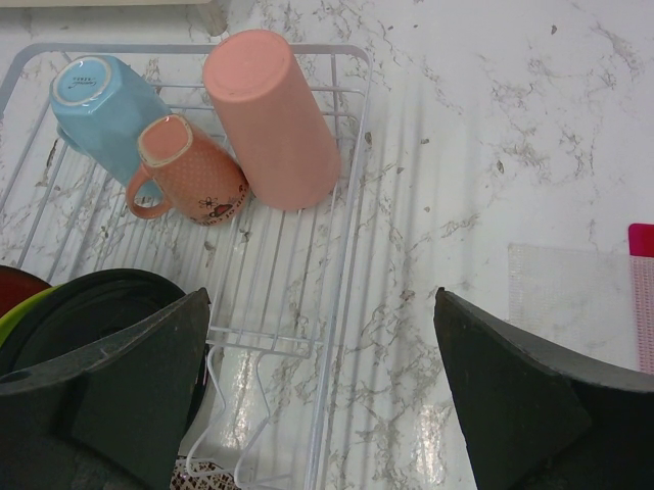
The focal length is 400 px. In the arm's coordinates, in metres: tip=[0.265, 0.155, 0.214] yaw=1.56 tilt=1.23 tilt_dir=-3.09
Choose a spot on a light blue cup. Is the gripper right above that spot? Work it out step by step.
Light blue cup: at (102, 107)
Where the gripper would land: (358, 353)
Offset right in the image ≈ -0.172 m
Offset up in the image ≈ 0.164 m
Image right, in the arm's axes = (cos(yaw), sin(yaw)) = (cos(1.56), sin(1.56)) = (0.011, 1.000)
Image up, in the arm's axes = (-sin(yaw), cos(yaw)) = (-1.000, 0.011)
Move = offset right * image right + offset up * image up = -0.172 * (0.011, 1.000) + 0.164 * (-1.000, 0.011) = (-0.166, -0.170) m
Goal = tip + move = (0.265, 0.155) + (-0.166, -0.170) = (0.099, -0.015) m
Length of the move = sqrt((-0.166)^2 + (-0.170)^2) = 0.238 m
Lined up (within 0.02 m)? 0.238 >= 0.02, so no
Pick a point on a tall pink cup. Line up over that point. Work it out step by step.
Tall pink cup: at (271, 117)
Where the gripper would land: (358, 353)
Offset right in the image ≈ -0.041 m
Offset up in the image ≈ 0.136 m
Image right, in the arm's axes = (cos(yaw), sin(yaw)) = (cos(1.56), sin(1.56)) = (0.011, 1.000)
Image up, in the arm's axes = (-sin(yaw), cos(yaw)) = (-1.000, 0.011)
Move = offset right * image right + offset up * image up = -0.041 * (0.011, 1.000) + 0.136 * (-1.000, 0.011) = (-0.136, -0.040) m
Goal = tip + move = (0.265, 0.155) + (-0.136, -0.040) = (0.129, 0.115) m
Length of the move = sqrt((-0.136)^2 + (-0.040)^2) = 0.142 m
Lined up before the move (within 0.02 m)? 0.142 >= 0.02, so no
